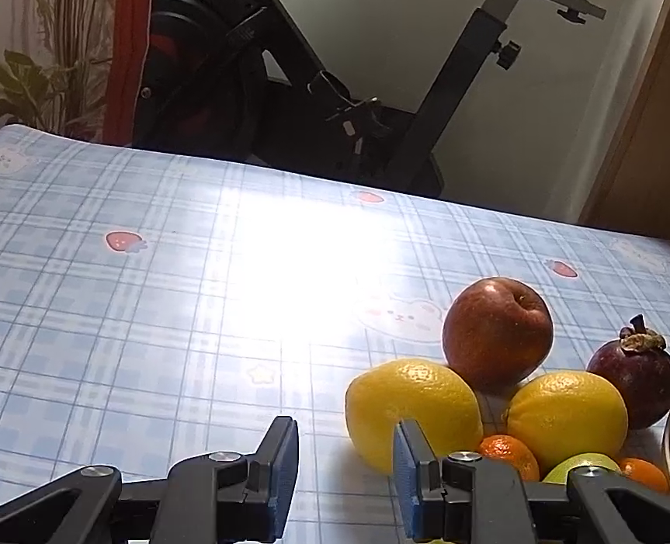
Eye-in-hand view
measured depth of the point at (145,114)	120.0 cm
spatial distance the point at (263,0) to the point at (145,114)	36.7 cm
line length the point at (383,542) to the point at (640,453)	17.3 cm
the point at (439,451) camera distance	23.0 cm
camera range to the point at (640,453)	29.5 cm
more remote of the point at (263,0) and the point at (383,542)	The point at (263,0)
